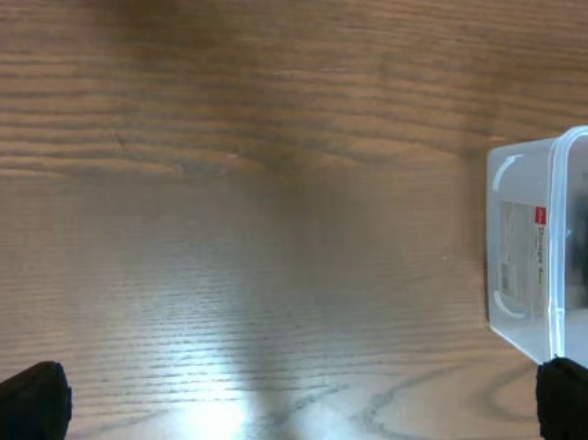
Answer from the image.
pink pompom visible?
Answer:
no
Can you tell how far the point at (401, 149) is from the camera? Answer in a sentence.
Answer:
Measured from the camera, the point at (401, 149) is 35.6cm away.
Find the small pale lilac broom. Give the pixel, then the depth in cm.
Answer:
I can't spot any small pale lilac broom.
